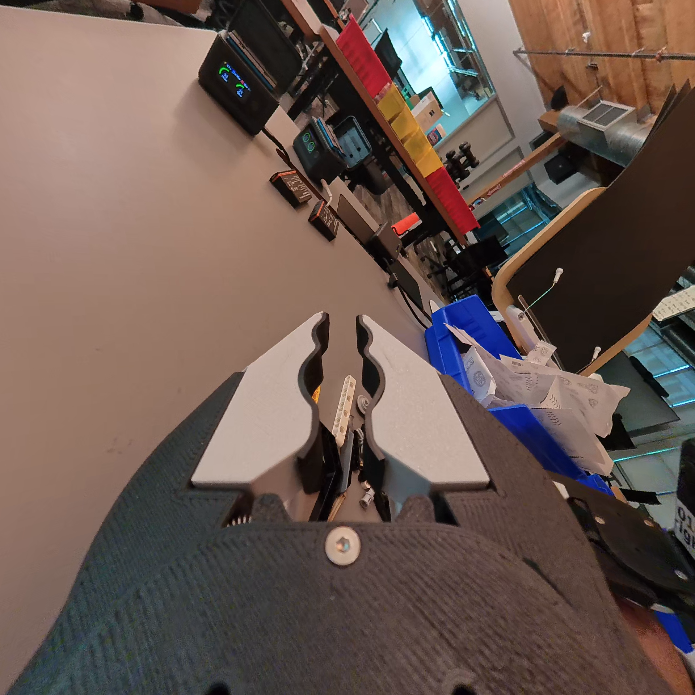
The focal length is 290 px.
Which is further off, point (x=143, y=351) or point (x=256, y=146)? point (x=256, y=146)
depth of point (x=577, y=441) 37.9cm, roughly.
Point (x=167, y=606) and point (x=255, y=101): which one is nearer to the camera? I'd say point (x=167, y=606).
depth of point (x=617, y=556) About 18.7cm.
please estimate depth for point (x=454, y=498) Point (x=454, y=498) sits about 6.1cm away.
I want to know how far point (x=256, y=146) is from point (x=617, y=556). The distance is about 49.9cm.
